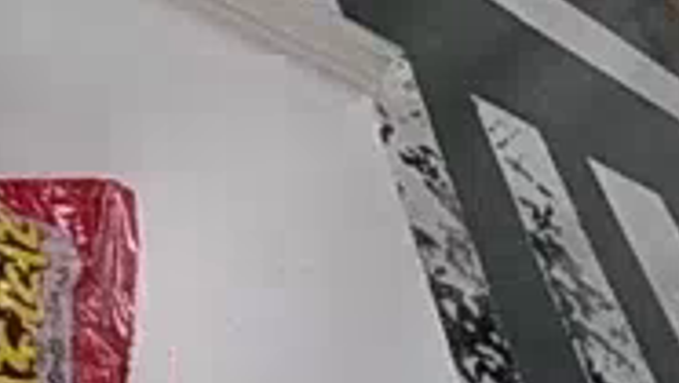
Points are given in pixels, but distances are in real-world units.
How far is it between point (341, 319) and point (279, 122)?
0.142m

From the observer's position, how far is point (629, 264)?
10.006 ft

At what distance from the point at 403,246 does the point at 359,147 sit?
82mm

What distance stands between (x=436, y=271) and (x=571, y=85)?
1.974m

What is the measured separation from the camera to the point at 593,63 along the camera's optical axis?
13.908ft

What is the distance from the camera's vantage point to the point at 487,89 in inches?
119.58

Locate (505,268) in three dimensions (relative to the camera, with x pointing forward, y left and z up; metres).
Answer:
(2.357, -0.448, -0.210)

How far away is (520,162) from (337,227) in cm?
243.0

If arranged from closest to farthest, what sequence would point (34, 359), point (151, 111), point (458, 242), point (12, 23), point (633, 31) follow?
point (34, 359), point (12, 23), point (151, 111), point (458, 242), point (633, 31)

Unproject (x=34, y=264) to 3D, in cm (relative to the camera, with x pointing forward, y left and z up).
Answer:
(25.4, 10.2, -2.5)

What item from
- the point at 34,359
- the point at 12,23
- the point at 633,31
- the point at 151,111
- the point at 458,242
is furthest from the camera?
the point at 633,31

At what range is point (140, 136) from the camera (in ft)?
1.399

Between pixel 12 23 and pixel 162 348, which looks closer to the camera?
pixel 162 348

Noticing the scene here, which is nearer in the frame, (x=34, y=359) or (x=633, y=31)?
(x=34, y=359)

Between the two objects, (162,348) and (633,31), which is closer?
(162,348)

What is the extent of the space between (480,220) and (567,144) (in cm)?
105.7

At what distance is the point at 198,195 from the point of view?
1.434 feet

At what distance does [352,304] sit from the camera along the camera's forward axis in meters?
0.482

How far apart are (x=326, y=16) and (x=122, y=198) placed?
31.3 centimetres

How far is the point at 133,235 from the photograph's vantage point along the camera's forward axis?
12.35 inches

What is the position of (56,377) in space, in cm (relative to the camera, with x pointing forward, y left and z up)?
(24.3, 9.0, -5.9)

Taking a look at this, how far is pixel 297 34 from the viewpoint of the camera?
591 millimetres

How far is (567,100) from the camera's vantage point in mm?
3620
